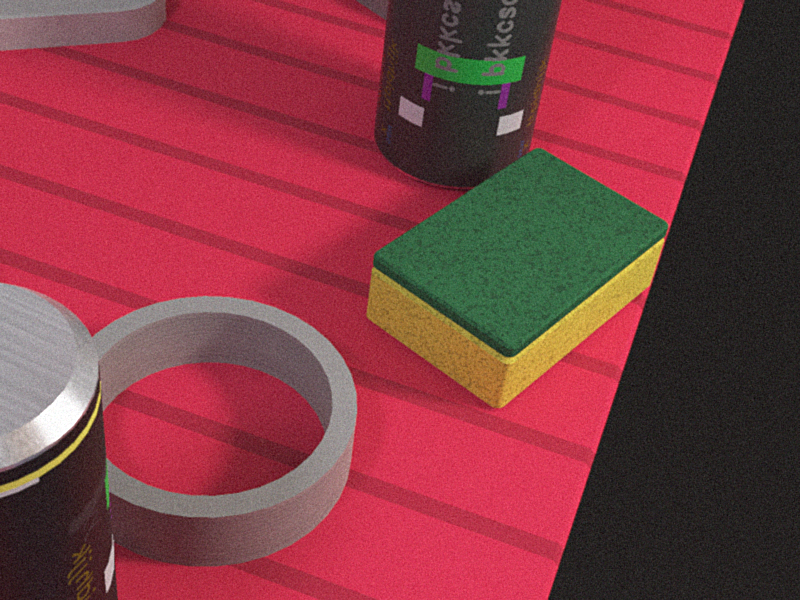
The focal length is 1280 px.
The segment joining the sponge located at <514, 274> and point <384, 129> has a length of 109 mm.
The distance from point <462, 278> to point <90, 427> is 202 mm.
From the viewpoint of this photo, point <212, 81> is 561 mm away.
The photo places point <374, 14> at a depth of 616 mm.
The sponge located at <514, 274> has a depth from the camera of 441 mm.
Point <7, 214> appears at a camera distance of 484 mm.
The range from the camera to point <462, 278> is 437 mm.
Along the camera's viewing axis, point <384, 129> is 520 mm out.
